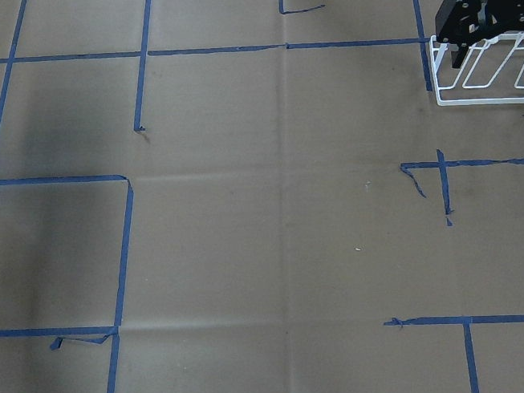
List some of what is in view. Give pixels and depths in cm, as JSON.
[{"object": "white wire cup rack", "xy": [507, 69], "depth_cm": 93.5}]
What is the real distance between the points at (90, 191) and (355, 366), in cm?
48.6
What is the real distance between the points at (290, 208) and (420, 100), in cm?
28.6
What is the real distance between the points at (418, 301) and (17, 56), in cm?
79.7
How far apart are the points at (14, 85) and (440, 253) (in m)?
0.770
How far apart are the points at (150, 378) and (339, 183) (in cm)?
39.4
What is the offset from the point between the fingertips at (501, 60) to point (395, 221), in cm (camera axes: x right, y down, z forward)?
-4.5, 18.2, 28.0
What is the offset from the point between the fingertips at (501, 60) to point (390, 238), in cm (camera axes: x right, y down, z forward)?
-5.4, 20.6, 27.1
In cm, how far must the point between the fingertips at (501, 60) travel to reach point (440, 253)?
34.6
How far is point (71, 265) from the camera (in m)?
0.837
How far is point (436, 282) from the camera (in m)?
0.799
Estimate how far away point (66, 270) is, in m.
0.834
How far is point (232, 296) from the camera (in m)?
0.806
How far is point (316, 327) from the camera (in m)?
0.780
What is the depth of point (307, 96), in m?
0.940
